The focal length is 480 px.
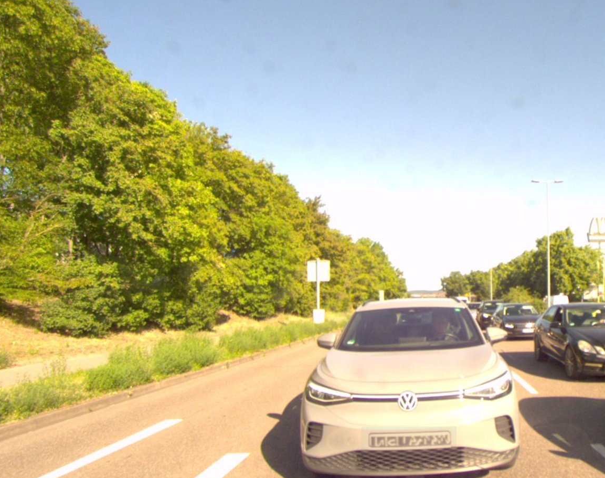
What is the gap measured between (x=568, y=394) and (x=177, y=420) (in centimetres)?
648

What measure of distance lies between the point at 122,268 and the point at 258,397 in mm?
9739

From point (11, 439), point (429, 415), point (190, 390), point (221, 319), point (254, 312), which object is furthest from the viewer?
point (254, 312)

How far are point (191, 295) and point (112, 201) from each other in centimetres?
653

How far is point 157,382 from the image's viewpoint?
34.8 feet

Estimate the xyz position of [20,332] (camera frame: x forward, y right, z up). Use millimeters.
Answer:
(15829, -7598, -2797)

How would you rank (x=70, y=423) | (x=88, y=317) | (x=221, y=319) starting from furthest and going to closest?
(x=221, y=319)
(x=88, y=317)
(x=70, y=423)

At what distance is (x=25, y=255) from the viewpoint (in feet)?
57.9

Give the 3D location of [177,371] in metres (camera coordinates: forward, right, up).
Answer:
(11.03, -2.53, -2.89)

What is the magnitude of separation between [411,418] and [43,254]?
1877cm

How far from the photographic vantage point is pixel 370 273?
73843 mm

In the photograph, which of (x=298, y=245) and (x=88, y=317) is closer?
(x=88, y=317)

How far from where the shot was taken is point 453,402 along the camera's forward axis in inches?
134

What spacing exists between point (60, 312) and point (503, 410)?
15.6 metres

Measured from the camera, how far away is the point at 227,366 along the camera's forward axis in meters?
13.3

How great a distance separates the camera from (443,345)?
14.9 ft

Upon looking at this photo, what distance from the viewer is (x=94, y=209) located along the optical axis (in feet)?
50.4

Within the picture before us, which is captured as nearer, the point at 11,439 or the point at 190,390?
the point at 11,439

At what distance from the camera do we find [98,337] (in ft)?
56.2

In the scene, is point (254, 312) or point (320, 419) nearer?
point (320, 419)

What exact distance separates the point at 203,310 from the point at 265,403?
45.3 ft

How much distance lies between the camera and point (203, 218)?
71.9ft

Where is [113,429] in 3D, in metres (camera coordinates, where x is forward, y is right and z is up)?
(7.64, -2.64, -2.82)
